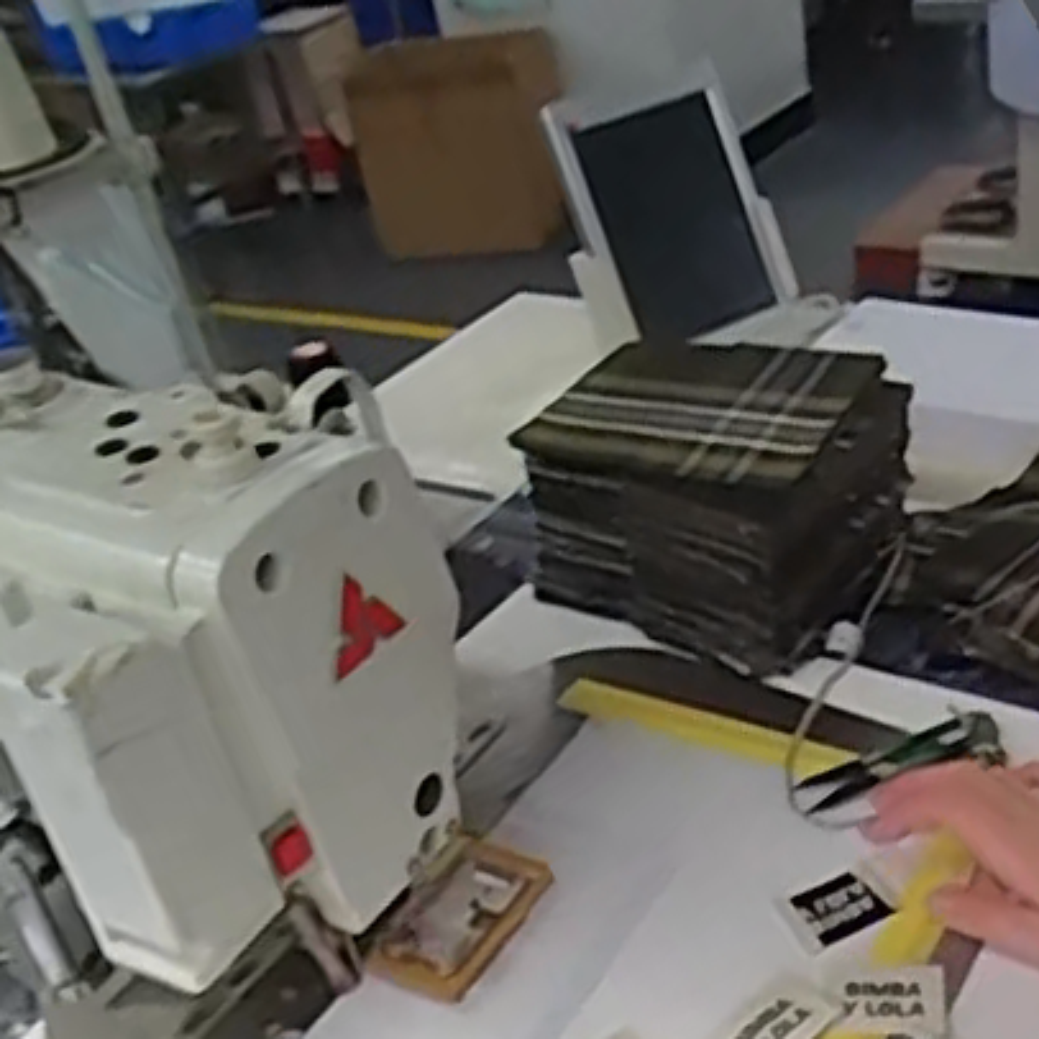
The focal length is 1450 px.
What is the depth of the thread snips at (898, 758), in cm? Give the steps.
Edges: (793, 792), (1000, 732)
Physical size ≈ 10.6 cm
Apparent size = √((1000 - 793)² + (792 - 732)²) = 216 px
Distance = focal length × physical size / apparent size = 1450 × 10.6 / 216 = 71.2 cm
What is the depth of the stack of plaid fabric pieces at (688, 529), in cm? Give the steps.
Edges: (511, 437), (910, 437)
Physical size ≈ 23.4 cm
Apparent size = 910 - 511 = 399 px
Distance = focal length × physical size / apparent size = 1450 × 23.4 / 399 = 85.0 cm
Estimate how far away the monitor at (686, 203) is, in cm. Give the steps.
Edges: (630, 87), (704, 334)
Physical size ≈ 20.4 cm
Apparent size = √((704 - 630)² + (334 - 87)²) = 258 px
Distance = focal length × physical size / apparent size = 1450 × 20.4 / 258 = 114.7 cm
